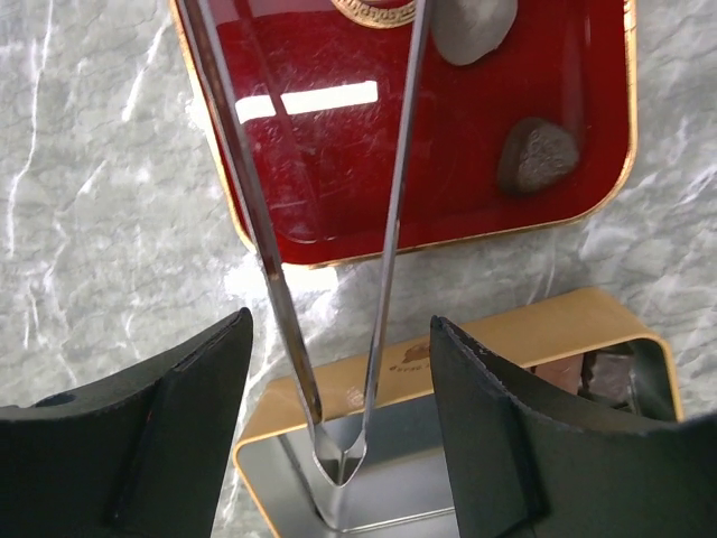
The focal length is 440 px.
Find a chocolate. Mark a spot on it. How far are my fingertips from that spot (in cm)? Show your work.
Where the fingertips would meet: at (339, 324), depth ≈ 14.9 cm
Chocolate: at (541, 151), depth ≈ 17.7 cm
Forward = object depth - fingertip depth = 17.7 - 14.9 = 2.8 cm
Right of the fingertips ≈ 8.1 cm
Down from the fingertips ≈ -6.6 cm
Straight-line distance = sqrt(forward^2 + right^2 + down^2) = sqrt(2.8^2 + 8.1^2 + (-6.6)^2) = 10.8 cm
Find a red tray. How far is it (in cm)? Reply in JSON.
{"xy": [561, 67], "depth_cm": 17.9}
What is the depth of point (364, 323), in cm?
22.8
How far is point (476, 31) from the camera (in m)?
0.161
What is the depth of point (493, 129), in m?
0.189
